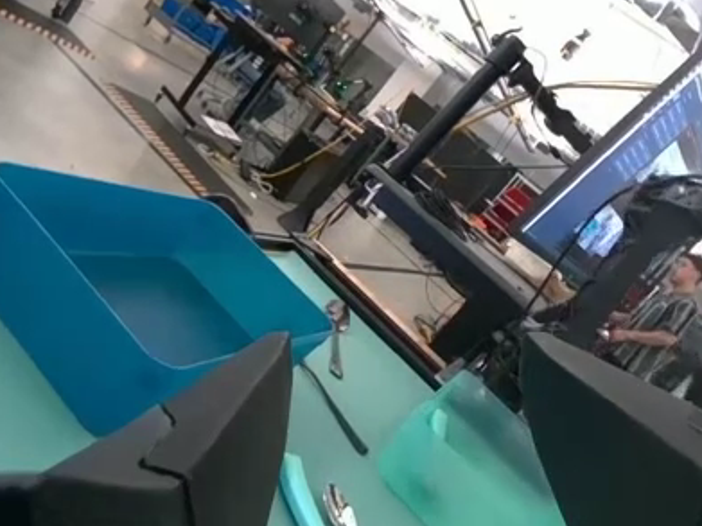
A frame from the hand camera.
[INFO] real distance point (103, 60) to point (87, 289): 15 feet.
[INFO] point (487, 455) z distance from camera: 2 feet.
[INFO] distance camera to point (236, 76): 15 feet.
[INFO] point (38, 33) ↔ point (487, 455) distance: 14 feet.
[INFO] closer to viewer point (103, 60) vs point (42, 192): Point (42, 192).
[INFO] dist point (42, 192) to point (236, 76): 14 feet.
[INFO] point (577, 40) distance from viewpoint: 13 feet.
